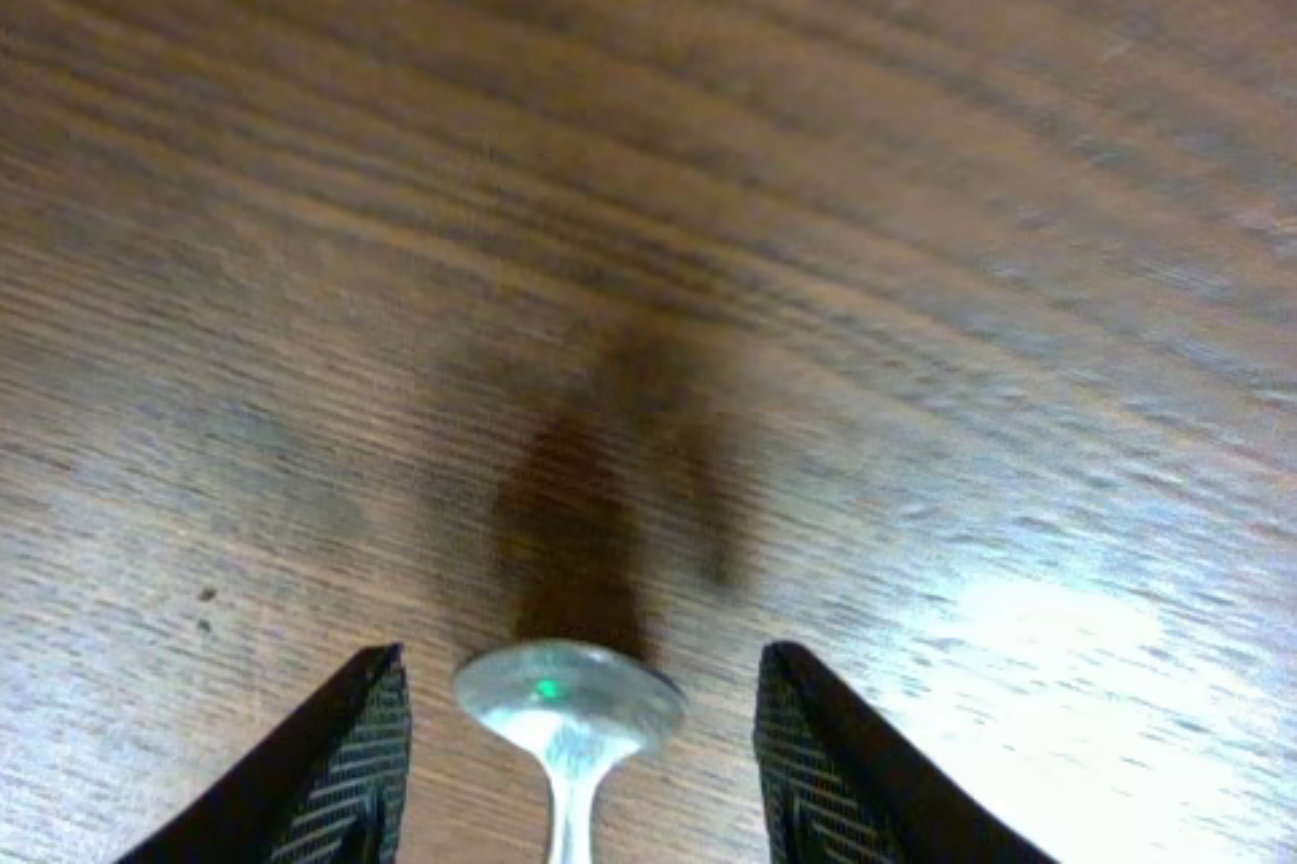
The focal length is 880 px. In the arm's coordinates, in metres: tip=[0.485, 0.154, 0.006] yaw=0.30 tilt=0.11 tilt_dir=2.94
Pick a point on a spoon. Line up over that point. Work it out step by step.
Spoon: pixel (566, 698)
Where the gripper would land: (592, 609)
Offset right in the picture ≈ -0.003 m
Offset up in the picture ≈ -0.009 m
Picture right, in the arm's axes = (cos(yaw), sin(yaw)) = (cos(0.30), sin(0.30)) = (0.955, 0.296)
Picture up, in the arm's axes = (-sin(yaw), cos(yaw)) = (-0.296, 0.955)
Move = offset right * picture right + offset up * picture up = -0.003 * (0.955, 0.296) + (-0.009) * (-0.296, 0.955) = (0.000, -0.009) m
Goal = tip + move = (0.485, 0.154) + (0.000, -0.009) = (0.485, 0.145) m
Distance to move = sqrt(0.000^2 + (-0.009)^2) = 0.009 m
Already lined up (within 0.02 m)? 0.009 < 0.02, so yes
